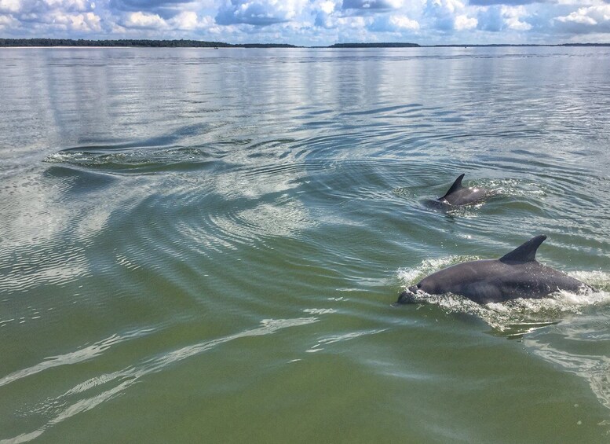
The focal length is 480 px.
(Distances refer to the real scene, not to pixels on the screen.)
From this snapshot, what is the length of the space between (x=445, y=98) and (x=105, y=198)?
29.6 meters

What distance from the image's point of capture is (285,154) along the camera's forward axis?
733 inches

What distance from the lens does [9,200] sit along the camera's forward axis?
42.8 ft

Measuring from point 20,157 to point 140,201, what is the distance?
767cm

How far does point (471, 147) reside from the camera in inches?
779

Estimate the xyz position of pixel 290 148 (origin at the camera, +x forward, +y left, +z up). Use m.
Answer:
(19.56, 0.58, 2.99)

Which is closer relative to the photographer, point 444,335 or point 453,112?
point 444,335

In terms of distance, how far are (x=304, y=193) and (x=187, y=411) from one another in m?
8.95

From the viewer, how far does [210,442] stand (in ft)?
16.8

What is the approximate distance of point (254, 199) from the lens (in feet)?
43.6

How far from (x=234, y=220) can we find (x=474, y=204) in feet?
20.6

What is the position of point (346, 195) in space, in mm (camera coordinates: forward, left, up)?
(13742, -1197, 768)

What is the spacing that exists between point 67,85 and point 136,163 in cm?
3407

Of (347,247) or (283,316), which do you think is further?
(347,247)

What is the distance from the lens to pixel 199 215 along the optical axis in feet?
39.4

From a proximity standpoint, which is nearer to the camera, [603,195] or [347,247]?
[347,247]

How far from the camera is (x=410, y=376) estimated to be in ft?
19.9

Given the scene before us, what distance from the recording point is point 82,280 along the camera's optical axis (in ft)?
29.0

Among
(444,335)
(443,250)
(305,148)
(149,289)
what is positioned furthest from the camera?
(305,148)

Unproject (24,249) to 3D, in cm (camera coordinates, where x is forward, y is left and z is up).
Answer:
(1005, 589, -58)

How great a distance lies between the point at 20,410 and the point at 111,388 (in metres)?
1.01

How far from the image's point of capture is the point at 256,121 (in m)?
26.0

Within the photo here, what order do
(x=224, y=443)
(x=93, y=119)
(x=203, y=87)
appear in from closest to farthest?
(x=224, y=443), (x=93, y=119), (x=203, y=87)
